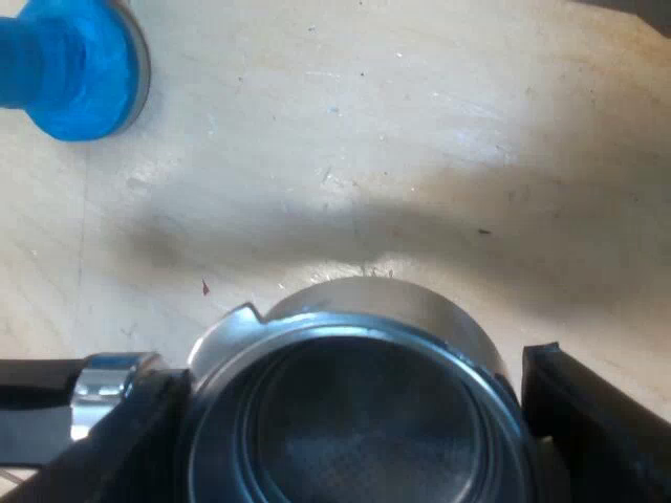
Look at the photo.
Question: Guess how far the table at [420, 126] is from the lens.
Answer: 19.5 cm.

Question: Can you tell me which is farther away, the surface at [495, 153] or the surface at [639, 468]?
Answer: The surface at [495, 153].

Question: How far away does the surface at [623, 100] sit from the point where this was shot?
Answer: 17.7 cm.

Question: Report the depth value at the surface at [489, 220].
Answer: 19.6 cm.

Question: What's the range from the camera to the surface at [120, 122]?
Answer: 21.5 cm.

